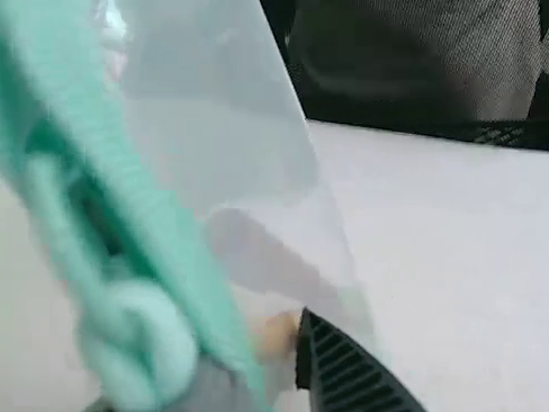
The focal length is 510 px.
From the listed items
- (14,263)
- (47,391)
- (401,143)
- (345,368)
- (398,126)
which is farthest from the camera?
(398,126)

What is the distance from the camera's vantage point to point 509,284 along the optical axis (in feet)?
1.053

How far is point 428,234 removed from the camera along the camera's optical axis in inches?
13.98

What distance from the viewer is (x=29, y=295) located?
0.291m

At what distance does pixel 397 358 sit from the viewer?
0.270 metres

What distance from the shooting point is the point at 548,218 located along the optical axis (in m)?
0.377

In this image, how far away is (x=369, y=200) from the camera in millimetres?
383

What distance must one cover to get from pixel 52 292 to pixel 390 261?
210mm

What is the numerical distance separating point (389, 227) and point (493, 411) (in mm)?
142

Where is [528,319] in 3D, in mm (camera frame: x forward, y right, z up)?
(298, 149, -66)

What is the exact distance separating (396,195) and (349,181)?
1.49 inches

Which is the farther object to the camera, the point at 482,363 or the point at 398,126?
the point at 398,126

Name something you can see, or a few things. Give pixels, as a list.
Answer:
- teal zip band (98, 215)

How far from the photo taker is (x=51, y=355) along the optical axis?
0.260 m

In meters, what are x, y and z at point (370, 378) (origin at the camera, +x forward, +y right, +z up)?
(0.105, 0.020, -0.036)

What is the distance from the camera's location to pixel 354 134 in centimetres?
46.2

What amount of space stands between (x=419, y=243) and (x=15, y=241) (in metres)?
0.267

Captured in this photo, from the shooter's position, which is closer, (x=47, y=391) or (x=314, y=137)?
(x=47, y=391)
